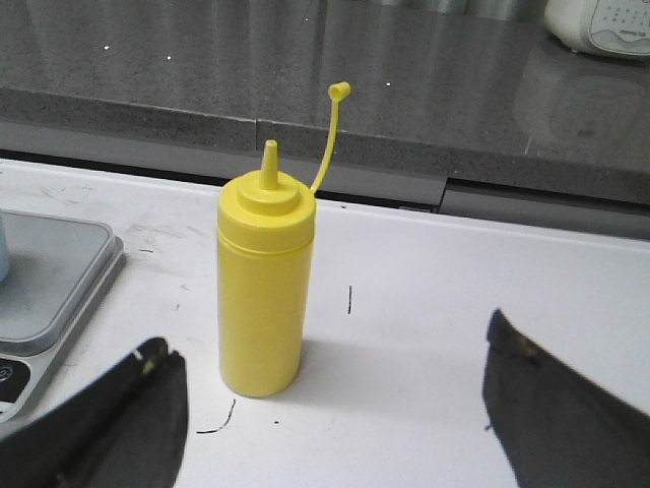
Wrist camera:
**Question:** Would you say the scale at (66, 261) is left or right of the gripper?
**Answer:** My answer: left.

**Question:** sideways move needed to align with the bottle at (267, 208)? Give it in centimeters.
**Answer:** 4 cm left.

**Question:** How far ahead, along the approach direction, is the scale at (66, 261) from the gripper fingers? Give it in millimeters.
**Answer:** The scale at (66, 261): 292 mm.

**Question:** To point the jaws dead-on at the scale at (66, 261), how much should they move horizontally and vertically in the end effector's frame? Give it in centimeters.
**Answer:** It's 22 cm left and 10 cm down in the gripper's frame.

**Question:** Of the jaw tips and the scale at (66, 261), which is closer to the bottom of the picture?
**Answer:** The jaw tips are nearer the bottom of the picture than the scale at (66, 261).

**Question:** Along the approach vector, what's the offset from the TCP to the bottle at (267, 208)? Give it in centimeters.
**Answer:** About 18 cm, forward only.

